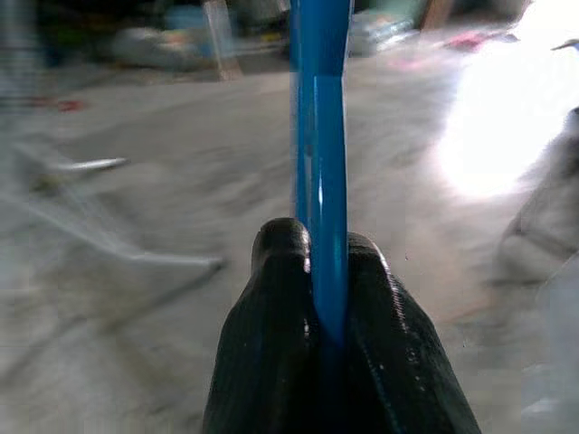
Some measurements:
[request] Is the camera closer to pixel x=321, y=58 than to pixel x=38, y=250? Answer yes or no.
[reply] yes
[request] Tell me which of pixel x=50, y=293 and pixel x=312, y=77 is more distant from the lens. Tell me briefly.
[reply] I think pixel x=50, y=293.
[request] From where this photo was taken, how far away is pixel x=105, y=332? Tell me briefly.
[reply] 0.802 m, roughly.
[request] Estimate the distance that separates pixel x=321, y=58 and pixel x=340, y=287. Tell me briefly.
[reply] Approximately 0.045 m.
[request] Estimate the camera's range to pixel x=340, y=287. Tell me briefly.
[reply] It's 0.064 m away.
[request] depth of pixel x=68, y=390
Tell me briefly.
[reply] The depth is 0.741 m.
